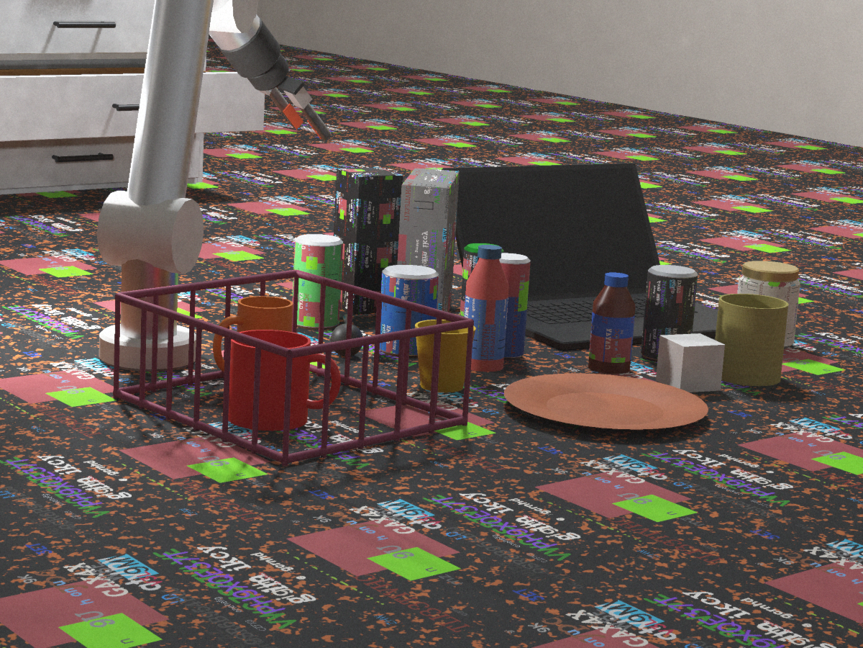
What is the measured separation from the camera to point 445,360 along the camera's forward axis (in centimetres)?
223.4

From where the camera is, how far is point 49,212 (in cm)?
327.7

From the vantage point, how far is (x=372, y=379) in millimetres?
2217

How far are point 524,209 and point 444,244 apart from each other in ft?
0.914

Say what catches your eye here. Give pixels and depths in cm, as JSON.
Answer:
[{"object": "can", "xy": [667, 305], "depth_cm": 243.7}, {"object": "box", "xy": [430, 225], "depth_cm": 253.1}]

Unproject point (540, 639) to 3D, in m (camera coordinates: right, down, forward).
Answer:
(0.090, 0.259, 1.519)

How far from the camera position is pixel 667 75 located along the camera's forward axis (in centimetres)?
540.7

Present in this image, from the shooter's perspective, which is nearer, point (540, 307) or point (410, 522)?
point (410, 522)

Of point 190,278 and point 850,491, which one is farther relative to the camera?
point 190,278

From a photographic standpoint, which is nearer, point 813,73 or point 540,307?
point 540,307

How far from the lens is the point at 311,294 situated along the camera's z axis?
2513mm

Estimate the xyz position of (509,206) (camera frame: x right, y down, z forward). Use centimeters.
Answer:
(11.7, -17.6, 276.6)

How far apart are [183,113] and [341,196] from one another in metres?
0.419

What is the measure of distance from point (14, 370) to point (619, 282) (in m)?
0.766

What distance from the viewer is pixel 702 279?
3030mm

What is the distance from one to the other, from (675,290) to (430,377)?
387mm

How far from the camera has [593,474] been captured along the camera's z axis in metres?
1.963

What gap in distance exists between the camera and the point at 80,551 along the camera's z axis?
5.424 ft
